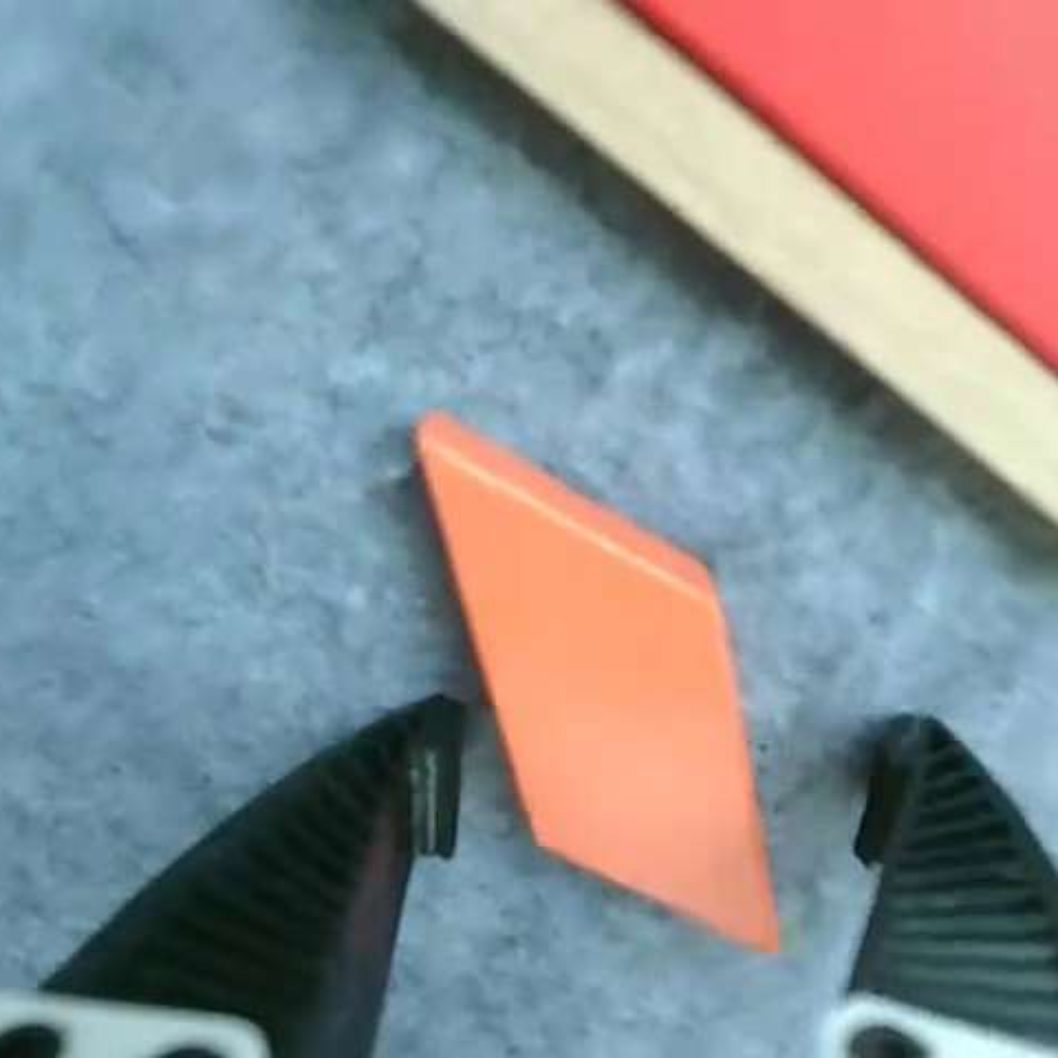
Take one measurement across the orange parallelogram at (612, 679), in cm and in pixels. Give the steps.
Physical span ~ 2.5 cm
Opposite edges: (497, 713), (728, 646)
Span in pixels = sqrt((728 - 497)**2 + (713 - 646)**2) = 241 px
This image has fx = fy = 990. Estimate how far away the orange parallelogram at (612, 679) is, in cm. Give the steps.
Distance = focal length * physical span / span in pixels = 990 * 2.5 / 241 = 10.3 cm
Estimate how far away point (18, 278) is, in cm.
9.4
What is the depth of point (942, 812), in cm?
9.6
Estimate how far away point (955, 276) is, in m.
0.085
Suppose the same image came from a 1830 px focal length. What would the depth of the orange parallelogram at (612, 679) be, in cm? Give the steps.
Distance = focal length * physical span / span in pixels = 1830 * 2.5 / 241 = 19.0 cm
